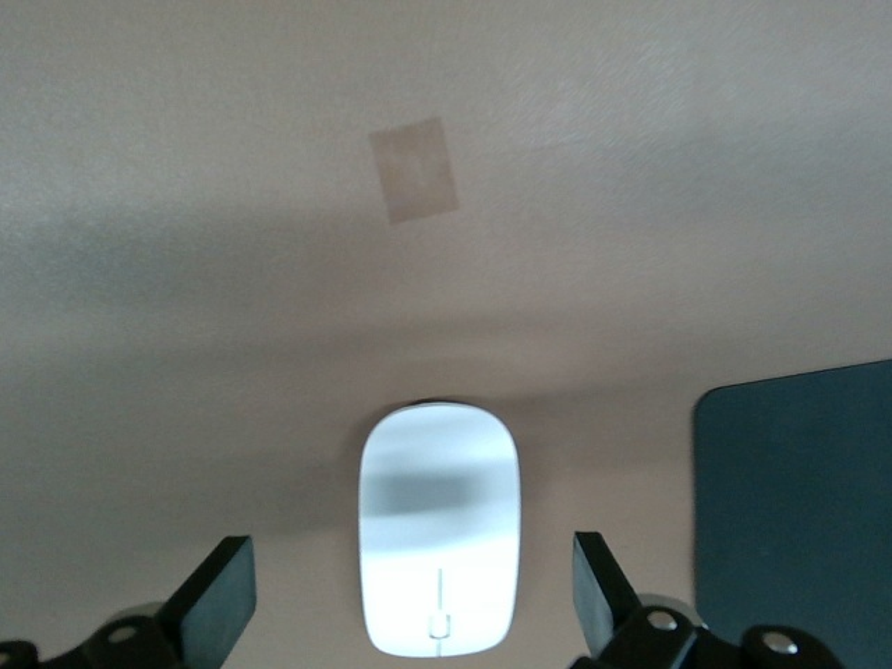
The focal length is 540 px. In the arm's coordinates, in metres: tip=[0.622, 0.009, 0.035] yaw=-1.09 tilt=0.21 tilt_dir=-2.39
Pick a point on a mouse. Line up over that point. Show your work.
Mouse: at (441, 467)
Spot straight below the gripper: (416, 484)
Gap right in the picture ~ 0.009 m
Gap up in the picture ~ 0.006 m
Picture right, in the arm's axes = (cos(yaw), sin(yaw)) = (cos(-1.09), sin(-1.09)) = (0.462, -0.887)
Picture up, in the arm's axes = (-sin(yaw), cos(yaw)) = (0.887, 0.462)
Move = gap right * picture right + gap up * picture up = 0.009 * (0.462, -0.887) + 0.006 * (0.887, 0.462) = (0.009, -0.005) m
New position = tip + move = (0.622, 0.009) + (0.009, -0.005) = (0.631, 0.004) m
Length of the move = sqrt(0.009**2 + (-0.005)**2) = 0.010 m
Lined up already (within 0.02 m)? 0.010 < 0.02, so yes
